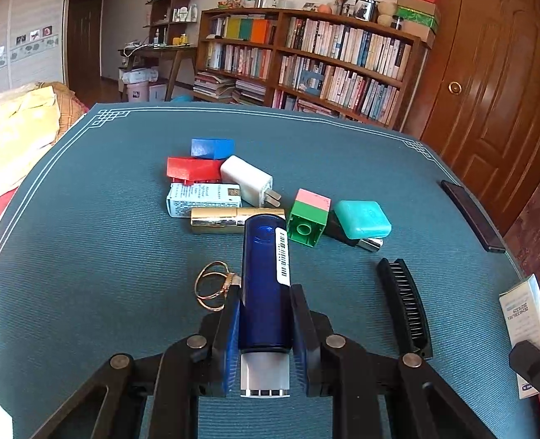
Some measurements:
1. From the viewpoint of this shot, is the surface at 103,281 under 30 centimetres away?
yes
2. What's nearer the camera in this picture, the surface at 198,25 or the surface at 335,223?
the surface at 335,223
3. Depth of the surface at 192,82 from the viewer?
194.8 centimetres
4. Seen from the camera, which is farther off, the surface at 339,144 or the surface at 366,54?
the surface at 366,54
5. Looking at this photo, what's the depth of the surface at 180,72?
204.1 centimetres
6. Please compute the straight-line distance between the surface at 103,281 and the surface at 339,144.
39.4 centimetres
